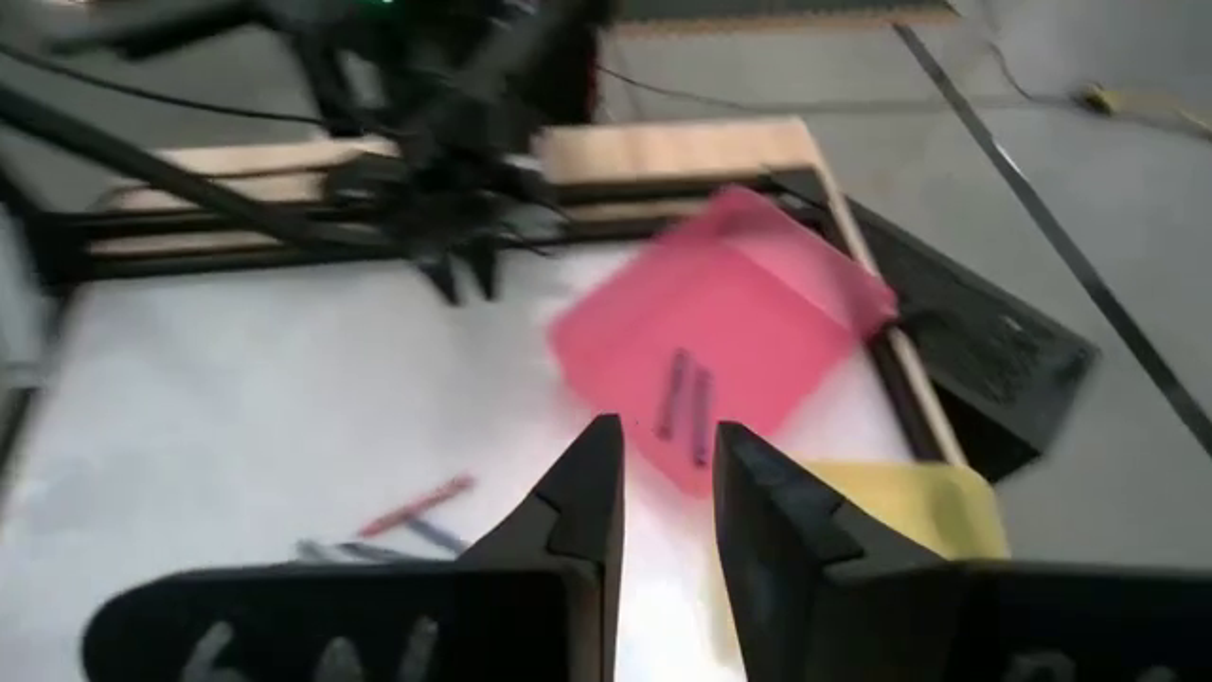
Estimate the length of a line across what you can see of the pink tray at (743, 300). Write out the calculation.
Real size ≈ 20.4 cm
Opposite edges: (645, 251), (796, 405)
Size in the image = √((796 − 645)² + (405 − 251)²) = 216 px
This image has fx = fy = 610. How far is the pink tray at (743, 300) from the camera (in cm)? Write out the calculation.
Depth = focal length × real size ÷ size in the image = 610 × 20.4 ÷ 216 = 57.6 cm
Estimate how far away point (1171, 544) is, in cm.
130.5
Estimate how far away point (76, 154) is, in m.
0.458
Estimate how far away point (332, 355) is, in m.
0.557
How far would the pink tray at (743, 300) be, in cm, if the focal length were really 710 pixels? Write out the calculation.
Depth = focal length × real size ÷ size in the image = 710 × 20.4 ÷ 216 = 67.1 cm
